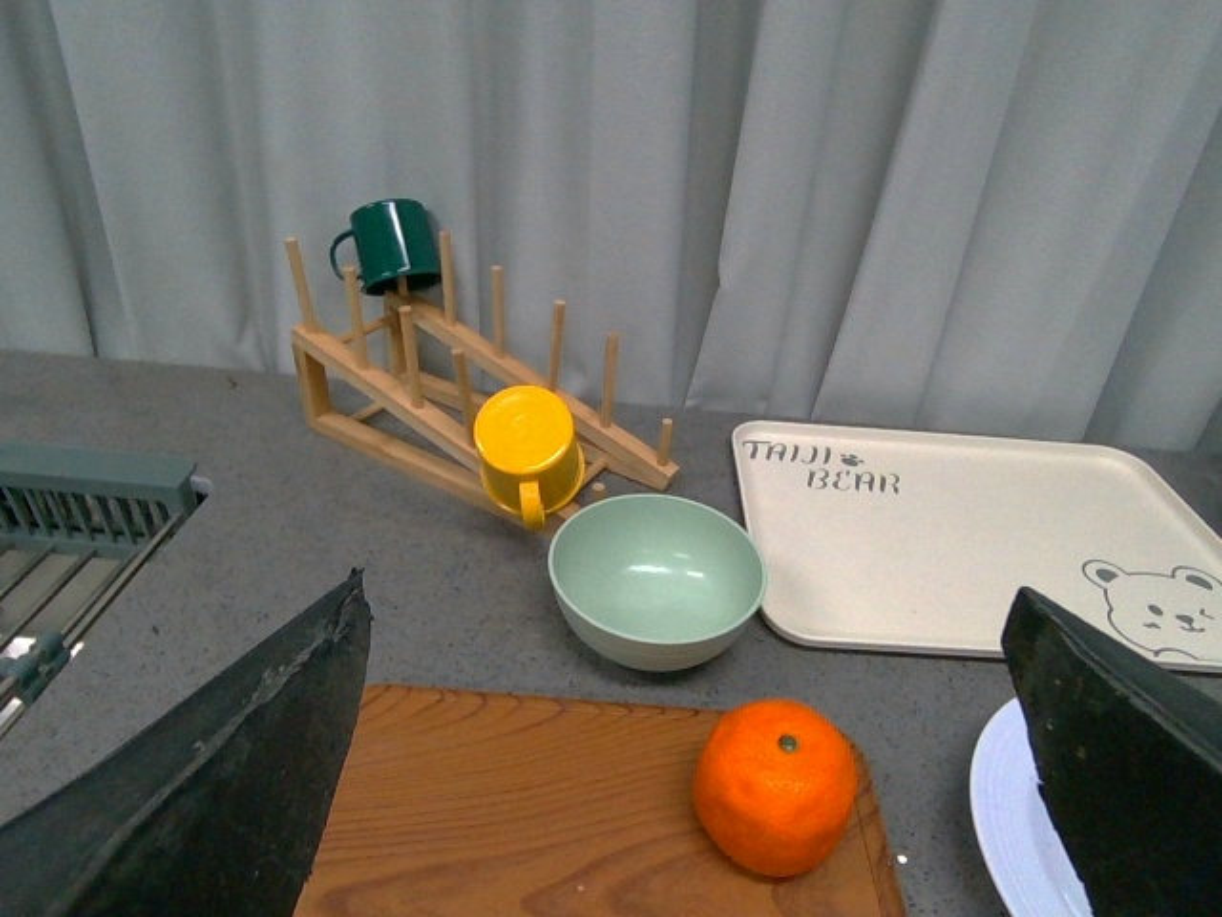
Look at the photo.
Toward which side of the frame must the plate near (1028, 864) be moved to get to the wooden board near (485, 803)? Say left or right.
left
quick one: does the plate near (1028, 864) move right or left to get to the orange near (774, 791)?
left
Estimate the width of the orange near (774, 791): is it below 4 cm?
no
